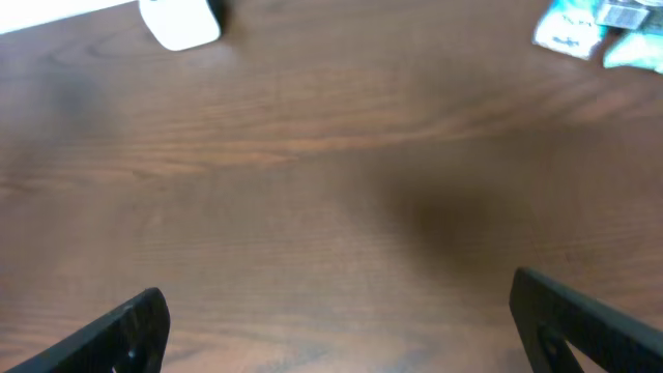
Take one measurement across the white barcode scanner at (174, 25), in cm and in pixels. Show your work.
True span ≈ 9.2 cm
Edges: (147, 25), (219, 25)
Apparent span = 219 − 147 = 72 px
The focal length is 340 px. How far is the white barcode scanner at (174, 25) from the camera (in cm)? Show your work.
Depth = focal length × true span ÷ apparent span = 340 × 9.2 ÷ 72 = 43.4 cm
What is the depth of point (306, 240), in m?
0.310
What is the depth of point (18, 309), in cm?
35.4
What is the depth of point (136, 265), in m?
0.342
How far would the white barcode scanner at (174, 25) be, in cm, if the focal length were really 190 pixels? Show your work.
Depth = focal length × true span ÷ apparent span = 190 × 9.2 ÷ 72 = 24.3 cm
